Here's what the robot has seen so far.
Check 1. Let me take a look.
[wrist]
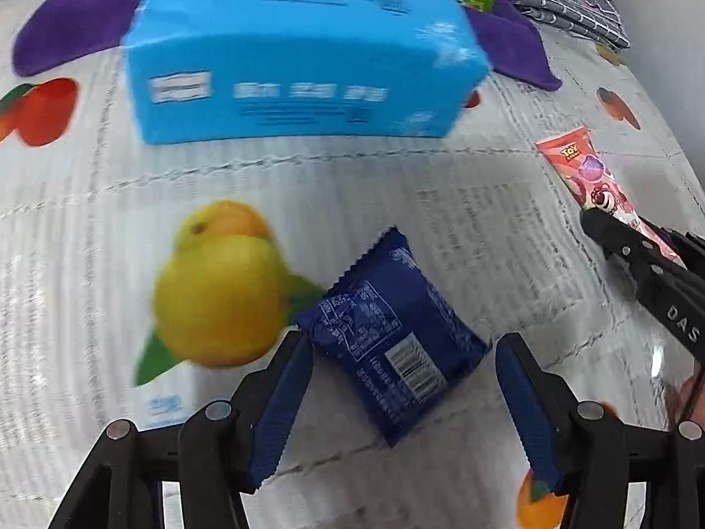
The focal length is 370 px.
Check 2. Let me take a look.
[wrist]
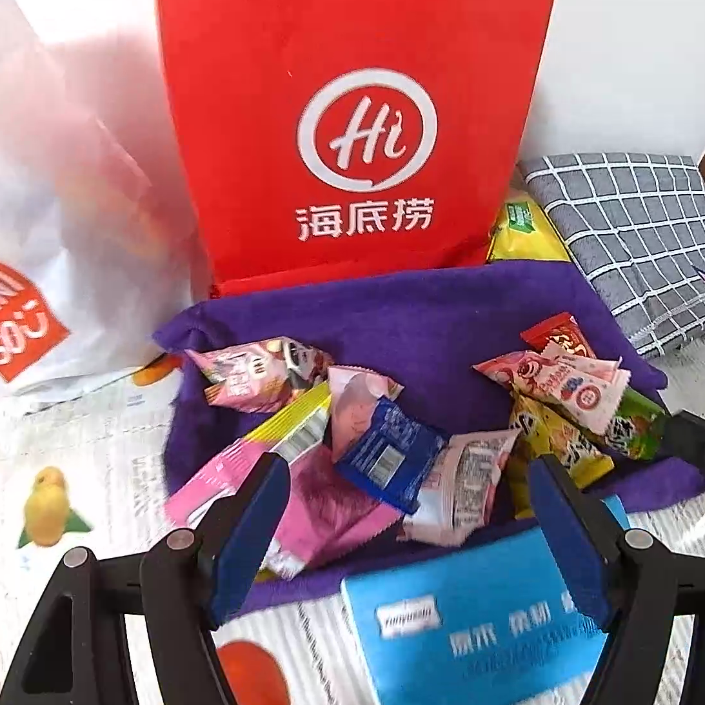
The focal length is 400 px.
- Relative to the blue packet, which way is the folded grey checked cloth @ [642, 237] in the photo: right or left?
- right
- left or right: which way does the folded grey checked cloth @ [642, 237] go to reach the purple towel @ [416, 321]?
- left
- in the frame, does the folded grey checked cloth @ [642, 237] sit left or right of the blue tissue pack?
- right
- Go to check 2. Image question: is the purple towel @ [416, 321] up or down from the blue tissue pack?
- up
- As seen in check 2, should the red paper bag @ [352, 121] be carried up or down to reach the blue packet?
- down
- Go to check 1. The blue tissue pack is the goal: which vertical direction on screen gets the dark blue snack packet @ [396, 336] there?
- up
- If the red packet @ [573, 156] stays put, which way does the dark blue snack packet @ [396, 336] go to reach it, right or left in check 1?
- right
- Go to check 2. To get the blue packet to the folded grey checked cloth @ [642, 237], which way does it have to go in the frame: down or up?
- up
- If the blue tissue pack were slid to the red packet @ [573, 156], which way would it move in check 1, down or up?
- down
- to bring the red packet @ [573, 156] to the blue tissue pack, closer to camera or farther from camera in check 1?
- closer
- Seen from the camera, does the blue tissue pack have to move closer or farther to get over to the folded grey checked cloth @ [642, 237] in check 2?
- farther
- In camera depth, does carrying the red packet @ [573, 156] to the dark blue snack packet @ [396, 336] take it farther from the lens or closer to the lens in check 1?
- closer
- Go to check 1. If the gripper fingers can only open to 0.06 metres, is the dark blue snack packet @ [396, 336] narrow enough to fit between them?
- yes
